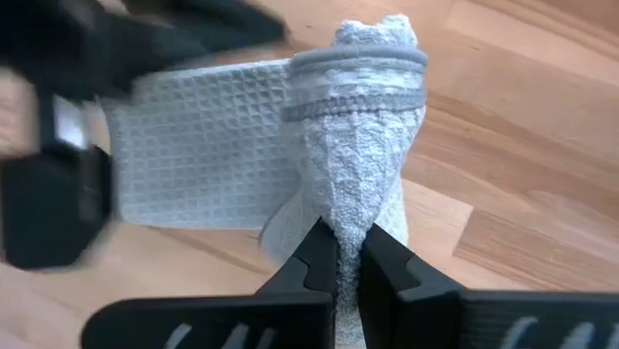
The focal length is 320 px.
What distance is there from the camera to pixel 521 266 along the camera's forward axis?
0.183 meters

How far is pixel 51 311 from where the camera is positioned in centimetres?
23.8

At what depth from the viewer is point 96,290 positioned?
0.756ft

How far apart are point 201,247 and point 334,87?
16.6cm

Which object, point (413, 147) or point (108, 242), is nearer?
point (413, 147)

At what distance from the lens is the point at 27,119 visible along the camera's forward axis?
0.227 meters

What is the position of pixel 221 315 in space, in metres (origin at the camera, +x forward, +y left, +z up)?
(0.036, 0.010, -0.016)

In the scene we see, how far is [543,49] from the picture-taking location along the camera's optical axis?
171 millimetres

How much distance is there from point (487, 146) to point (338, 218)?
13.5cm

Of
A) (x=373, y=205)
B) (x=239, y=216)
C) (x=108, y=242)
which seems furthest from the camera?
(x=108, y=242)

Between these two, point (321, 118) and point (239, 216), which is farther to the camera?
point (239, 216)

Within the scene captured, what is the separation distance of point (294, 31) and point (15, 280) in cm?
27.2

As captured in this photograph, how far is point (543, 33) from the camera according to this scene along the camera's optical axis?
0.170m

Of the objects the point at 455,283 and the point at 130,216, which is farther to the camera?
the point at 130,216

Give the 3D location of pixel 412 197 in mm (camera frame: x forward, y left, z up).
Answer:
(189, -62, -14)

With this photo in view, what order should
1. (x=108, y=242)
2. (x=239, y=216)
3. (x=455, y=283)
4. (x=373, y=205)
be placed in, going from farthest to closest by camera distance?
(x=108, y=242), (x=239, y=216), (x=373, y=205), (x=455, y=283)

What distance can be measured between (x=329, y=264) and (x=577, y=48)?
19.2 cm

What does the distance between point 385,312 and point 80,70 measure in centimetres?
11.0

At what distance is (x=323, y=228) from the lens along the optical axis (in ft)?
0.309

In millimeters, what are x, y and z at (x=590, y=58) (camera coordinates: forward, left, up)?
(167, -151, 62)

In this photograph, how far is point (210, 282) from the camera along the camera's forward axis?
0.707 feet

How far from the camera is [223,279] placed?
0.214m

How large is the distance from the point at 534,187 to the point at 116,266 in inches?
10.80
